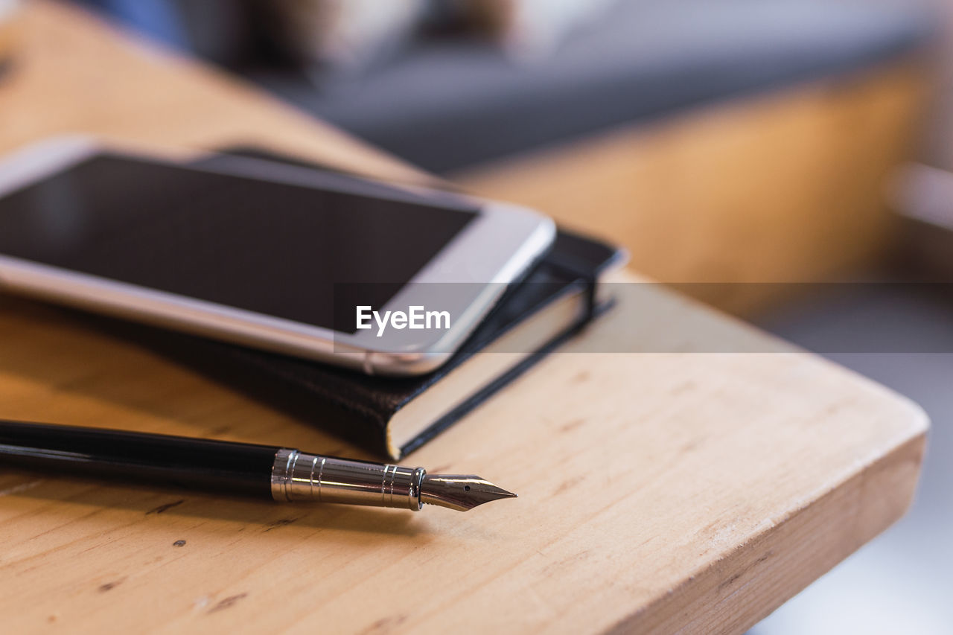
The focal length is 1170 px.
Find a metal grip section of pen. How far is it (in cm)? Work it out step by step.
Pixel: (344, 481)
Edges: (272, 473), (418, 488)
Apparent size = √((418 - 272)² + (488 - 473)²) = 147 px
Real size ≈ 2.8 cm
Depth = focal length × real size / apparent size = 1170 × 2.8 / 147 = 22.3 cm
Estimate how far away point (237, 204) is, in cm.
30.0
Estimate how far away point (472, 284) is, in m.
0.259
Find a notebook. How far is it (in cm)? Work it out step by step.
Pixel: (412, 397)
Edges: (115, 332), (610, 305)
Apparent size = √((610 - 115)² + (332 - 305)²) = 496 px
Real size ≈ 10.8 cm
Depth = focal length × real size / apparent size = 1170 × 10.8 / 496 = 25.5 cm
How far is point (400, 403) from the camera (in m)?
0.235
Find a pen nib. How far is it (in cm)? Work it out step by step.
Pixel: (459, 491)
Edges: (421, 489), (516, 495)
Apparent size = √((516 - 421)² + (495 - 489)²) = 95 px
Real size ≈ 1.8 cm
Depth = focal length × real size / apparent size = 1170 × 1.8 / 95 = 22.2 cm
